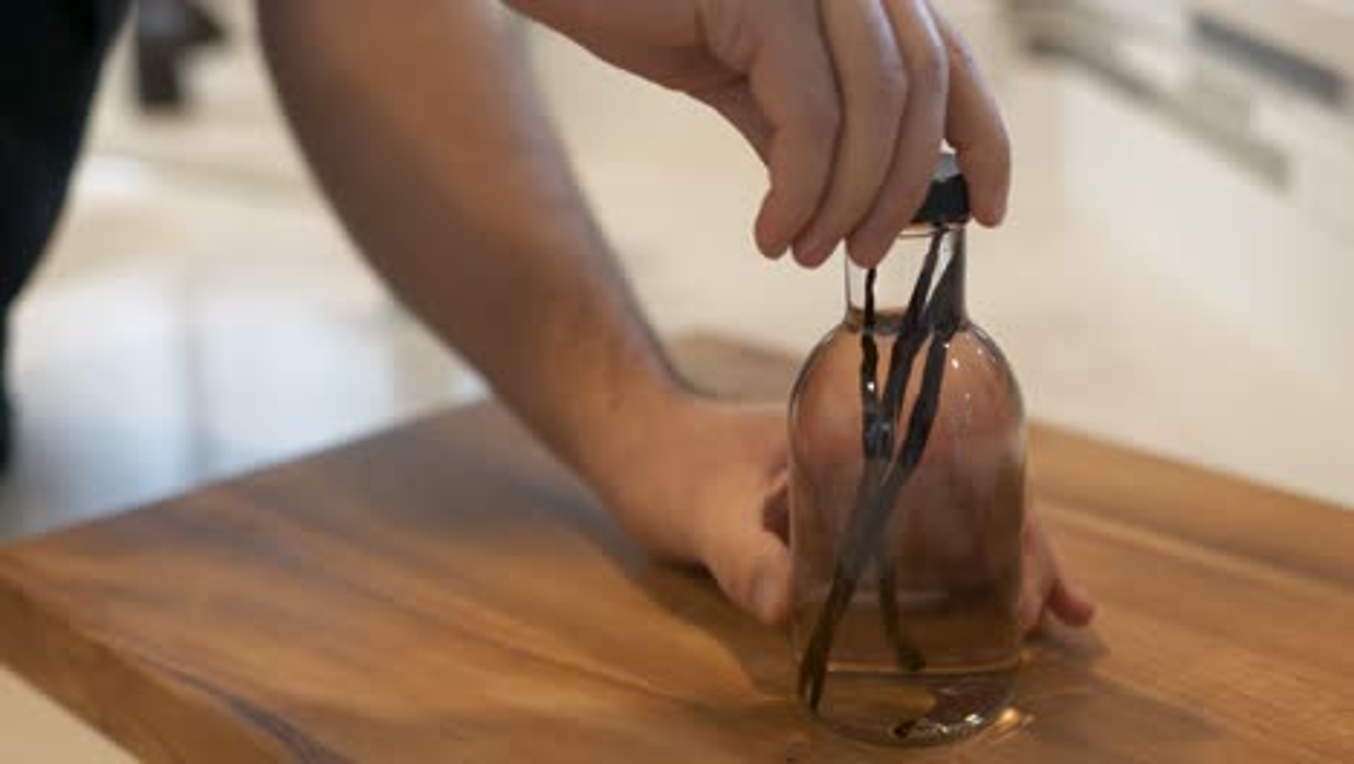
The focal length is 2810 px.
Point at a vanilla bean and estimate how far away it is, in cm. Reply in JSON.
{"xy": [904, 464], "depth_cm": 76.4}
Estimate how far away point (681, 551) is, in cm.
86.5
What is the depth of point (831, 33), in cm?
74.0
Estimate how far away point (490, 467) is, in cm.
98.7
